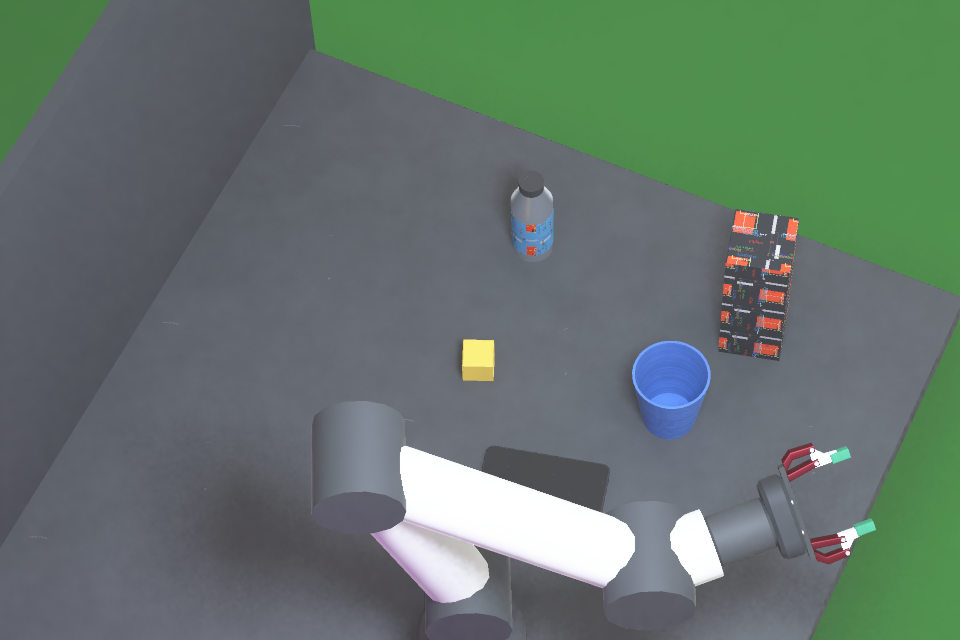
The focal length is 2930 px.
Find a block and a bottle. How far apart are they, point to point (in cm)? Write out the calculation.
Block: pixel (478, 360), depth ≈ 345.3 cm
Bottle: pixel (532, 218), depth ≈ 347.9 cm
Offset across the image ≈ 18.0 cm
Depth offset = 347.9 - 345.3 = 2.6 cm
Straight-line distance = √(offset across the image² + depth offset²) = √(18.0² + 2.6²) = 18.2 cm
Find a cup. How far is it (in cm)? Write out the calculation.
Pixel: (670, 387)
Edges: (650, 431), (683, 343)
Size in the image = √((683 - 650)² + (431 - 343)²) = 94 px
Physical size ≈ 11.1 cm
Distance = focal length × physical size / size in the image = 2930 × 11.1 / 94 = 346.0 cm
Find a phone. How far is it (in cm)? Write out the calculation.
Pixel: (551, 475)
Edges: (487, 449), (606, 489)
Size in the image = √((606 - 487)² + (489 - 449)²) = 126 px
Physical size ≈ 14.8 cm
Distance = focal length × physical size / size in the image = 2930 × 14.8 / 126 = 344.2 cm
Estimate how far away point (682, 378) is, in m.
3.432
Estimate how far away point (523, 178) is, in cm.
345.7
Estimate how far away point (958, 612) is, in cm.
426.6
